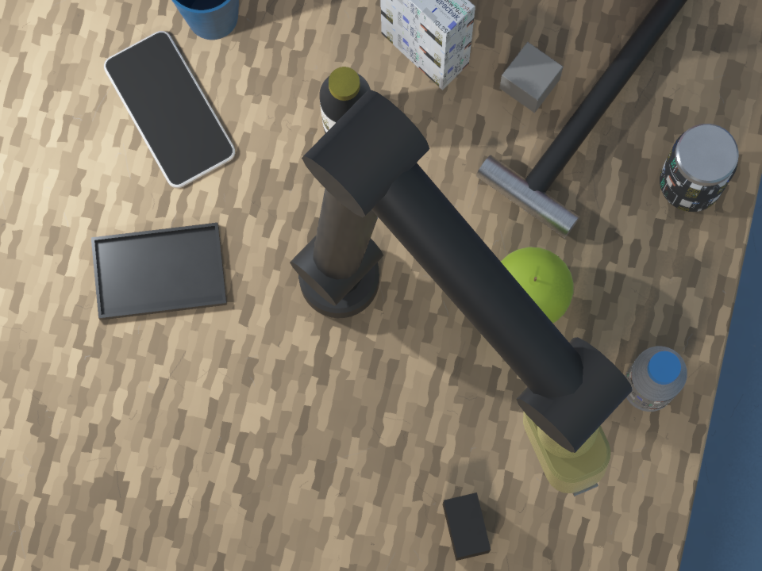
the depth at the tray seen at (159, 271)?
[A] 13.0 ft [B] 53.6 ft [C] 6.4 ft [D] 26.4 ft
C
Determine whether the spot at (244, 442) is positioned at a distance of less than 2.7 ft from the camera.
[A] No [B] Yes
A
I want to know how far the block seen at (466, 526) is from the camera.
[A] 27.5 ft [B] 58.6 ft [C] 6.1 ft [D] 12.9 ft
C
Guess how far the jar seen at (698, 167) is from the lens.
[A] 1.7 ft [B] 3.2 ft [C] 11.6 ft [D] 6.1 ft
D
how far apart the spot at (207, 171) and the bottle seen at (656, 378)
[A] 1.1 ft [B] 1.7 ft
B
